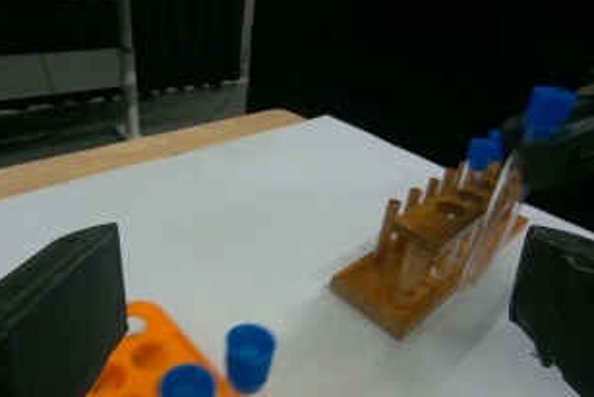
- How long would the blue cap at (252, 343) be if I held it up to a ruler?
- That's around 0.022 m.
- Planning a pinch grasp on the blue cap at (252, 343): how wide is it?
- The blue cap at (252, 343): about 0.014 m.
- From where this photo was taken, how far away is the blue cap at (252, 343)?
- Close to 0.136 m.
